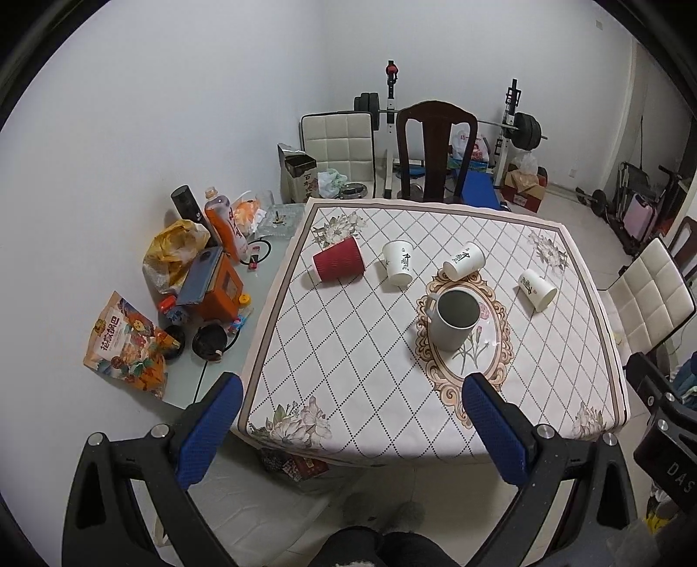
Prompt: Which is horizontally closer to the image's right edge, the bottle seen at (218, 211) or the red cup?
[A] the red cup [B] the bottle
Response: A

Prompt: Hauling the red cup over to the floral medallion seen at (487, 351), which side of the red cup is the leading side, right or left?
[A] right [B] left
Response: A

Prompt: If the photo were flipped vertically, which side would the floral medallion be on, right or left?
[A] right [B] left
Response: A

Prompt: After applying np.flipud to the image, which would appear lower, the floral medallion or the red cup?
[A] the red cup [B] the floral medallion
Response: A

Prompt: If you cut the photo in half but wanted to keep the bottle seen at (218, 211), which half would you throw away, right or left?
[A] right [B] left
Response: A

